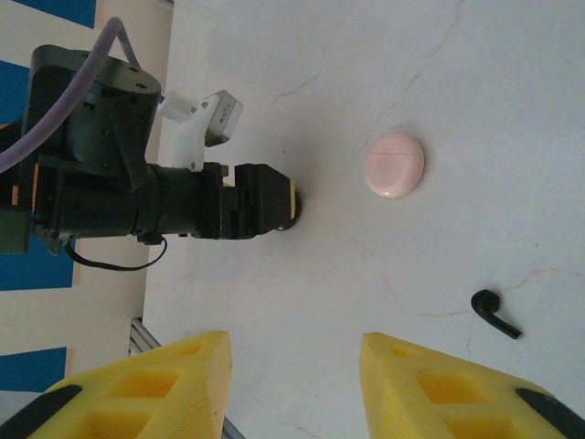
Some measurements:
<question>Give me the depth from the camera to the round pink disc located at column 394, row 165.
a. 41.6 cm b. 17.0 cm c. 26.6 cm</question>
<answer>c</answer>
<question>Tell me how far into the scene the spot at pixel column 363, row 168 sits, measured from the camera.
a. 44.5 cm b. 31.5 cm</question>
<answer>b</answer>
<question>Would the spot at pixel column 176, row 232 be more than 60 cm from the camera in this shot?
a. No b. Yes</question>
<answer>a</answer>
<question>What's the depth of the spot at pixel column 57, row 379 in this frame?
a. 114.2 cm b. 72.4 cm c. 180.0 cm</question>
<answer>b</answer>
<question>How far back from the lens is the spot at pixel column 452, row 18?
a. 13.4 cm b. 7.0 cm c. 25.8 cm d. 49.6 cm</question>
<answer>c</answer>
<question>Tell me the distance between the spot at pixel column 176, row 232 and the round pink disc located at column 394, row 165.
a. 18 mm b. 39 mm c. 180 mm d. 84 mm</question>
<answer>c</answer>
